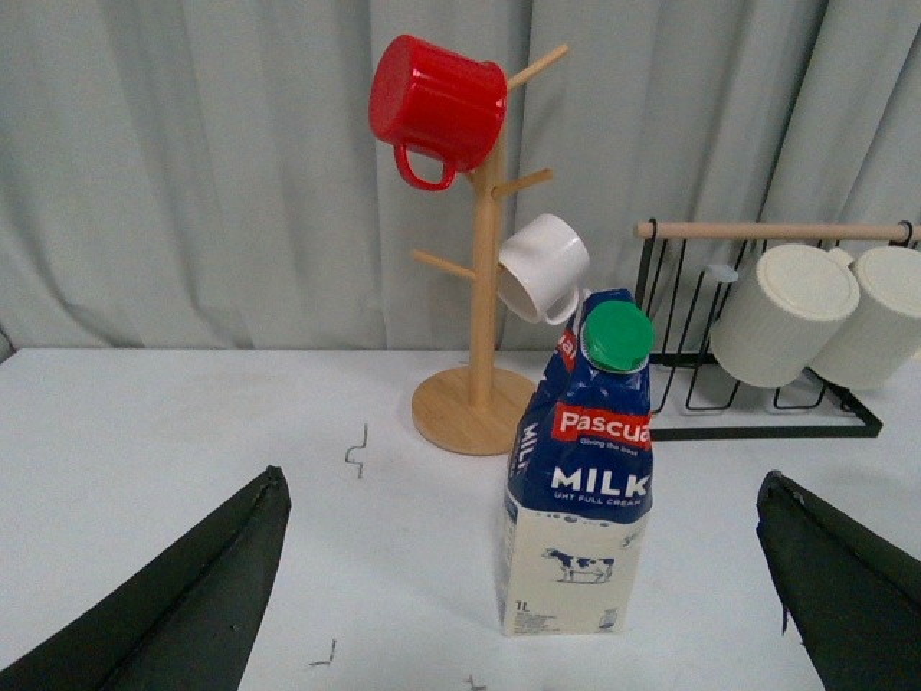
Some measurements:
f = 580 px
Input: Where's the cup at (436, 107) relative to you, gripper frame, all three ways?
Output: 2.3 cm left, 2.5 cm up and 30.3 cm forward
